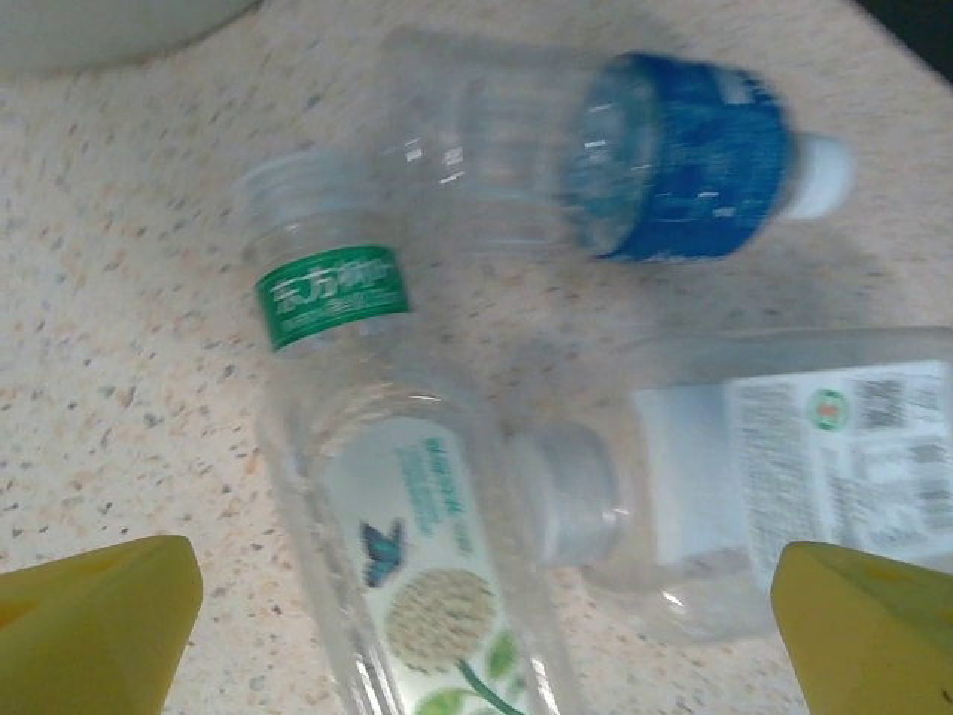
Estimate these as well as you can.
Someone wants to drag the green-labelled bottle at column 395, row 522 to the blue-labelled bottle at column 670, row 157. Do they drag it right or left in the picture?
right
To bring the white-labelled bottle at column 812, row 447 over to the blue-labelled bottle at column 670, row 157, does the robot need to move it down or up in the image?
up
If we want the gripper farther from the white-labelled bottle at column 812, row 447, do we nudge it right or left?
left
Using the green-labelled bottle at column 395, row 522 as the origin, is the blue-labelled bottle at column 670, row 157 up or down along the image's vertical axis?
up
